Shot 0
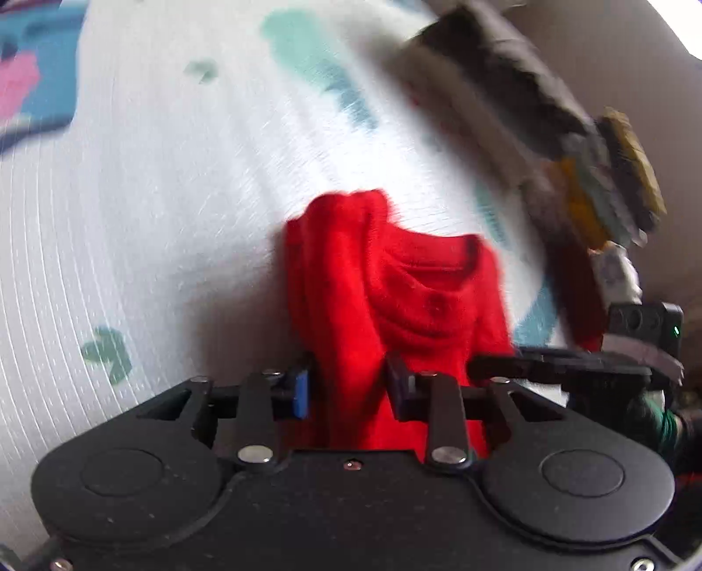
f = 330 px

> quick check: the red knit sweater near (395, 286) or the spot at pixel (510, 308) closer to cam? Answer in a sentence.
Checking the red knit sweater near (395, 286) against the spot at pixel (510, 308), the one with less depth is the red knit sweater near (395, 286).
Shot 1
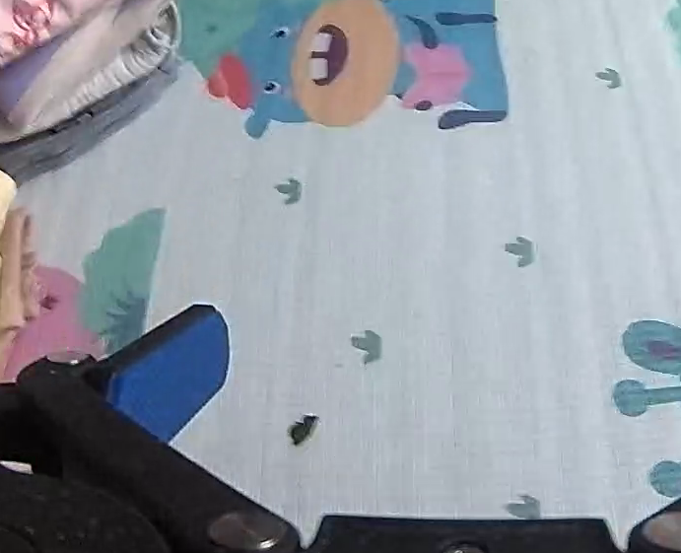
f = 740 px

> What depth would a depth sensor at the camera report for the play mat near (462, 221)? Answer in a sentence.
The play mat near (462, 221) lies at roughly 22.0in from the camera.
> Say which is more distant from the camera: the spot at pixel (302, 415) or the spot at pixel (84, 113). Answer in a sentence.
Comparing how far the spot at pixel (302, 415) and the spot at pixel (84, 113) are from the camera, the farther is the spot at pixel (84, 113).
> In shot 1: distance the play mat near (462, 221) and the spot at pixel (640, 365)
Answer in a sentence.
From the play mat near (462, 221) to the spot at pixel (640, 365) it is 6.9in.
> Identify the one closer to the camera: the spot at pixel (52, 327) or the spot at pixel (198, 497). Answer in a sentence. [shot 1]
Looking at the spot at pixel (52, 327) and the spot at pixel (198, 497), what sits nearer the lens is the spot at pixel (198, 497).
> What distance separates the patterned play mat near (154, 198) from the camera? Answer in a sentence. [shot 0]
In camera coordinates, the patterned play mat near (154, 198) has a depth of 6.0in.
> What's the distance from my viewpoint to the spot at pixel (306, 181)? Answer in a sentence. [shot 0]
The image puts the spot at pixel (306, 181) at a depth of 8.2in.
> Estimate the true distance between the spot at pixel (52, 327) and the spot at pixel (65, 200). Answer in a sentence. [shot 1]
A straight line from the spot at pixel (52, 327) to the spot at pixel (65, 200) would be 4.9in long.
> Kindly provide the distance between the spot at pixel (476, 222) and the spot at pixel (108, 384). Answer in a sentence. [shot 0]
The straight-line distance between the spot at pixel (476, 222) and the spot at pixel (108, 384) is 14.5in.
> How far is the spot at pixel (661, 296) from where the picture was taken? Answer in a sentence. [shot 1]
The spot at pixel (661, 296) sits 19.8in from the camera.
